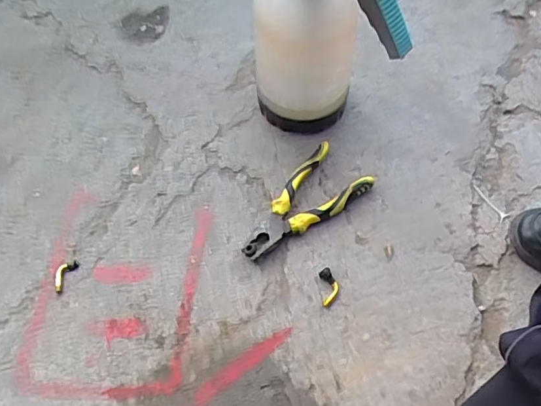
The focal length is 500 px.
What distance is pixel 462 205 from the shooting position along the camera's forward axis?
0.648 meters

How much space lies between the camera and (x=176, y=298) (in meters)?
0.599

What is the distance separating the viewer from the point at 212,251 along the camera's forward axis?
2.057ft

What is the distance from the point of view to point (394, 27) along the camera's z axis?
0.508 meters

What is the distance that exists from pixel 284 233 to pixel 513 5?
57.9 centimetres

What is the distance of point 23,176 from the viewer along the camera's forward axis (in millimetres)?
686

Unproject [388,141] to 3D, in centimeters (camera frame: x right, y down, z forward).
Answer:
(16.9, -8.8, 69.6)

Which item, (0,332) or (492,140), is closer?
(0,332)

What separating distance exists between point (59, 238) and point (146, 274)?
0.405ft

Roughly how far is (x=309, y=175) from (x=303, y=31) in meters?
0.188

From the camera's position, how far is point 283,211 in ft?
2.086

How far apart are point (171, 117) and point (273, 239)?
24.8 cm

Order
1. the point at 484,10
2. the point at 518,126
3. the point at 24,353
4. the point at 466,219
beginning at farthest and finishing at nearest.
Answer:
the point at 484,10 > the point at 518,126 > the point at 466,219 > the point at 24,353

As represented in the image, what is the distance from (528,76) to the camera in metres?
0.750

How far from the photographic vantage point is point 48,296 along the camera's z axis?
1.994ft

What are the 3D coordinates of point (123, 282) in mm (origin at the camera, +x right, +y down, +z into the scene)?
(-178, 96, 615)

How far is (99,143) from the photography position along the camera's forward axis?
28.02 inches

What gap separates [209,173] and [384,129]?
25.7cm

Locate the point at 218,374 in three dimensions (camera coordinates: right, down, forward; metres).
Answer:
(-0.057, 0.191, 0.558)

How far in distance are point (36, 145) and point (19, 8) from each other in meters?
0.286

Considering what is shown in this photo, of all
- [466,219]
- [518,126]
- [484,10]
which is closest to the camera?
[466,219]

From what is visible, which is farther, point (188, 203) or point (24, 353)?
point (188, 203)

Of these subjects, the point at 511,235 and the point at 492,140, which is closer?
the point at 511,235
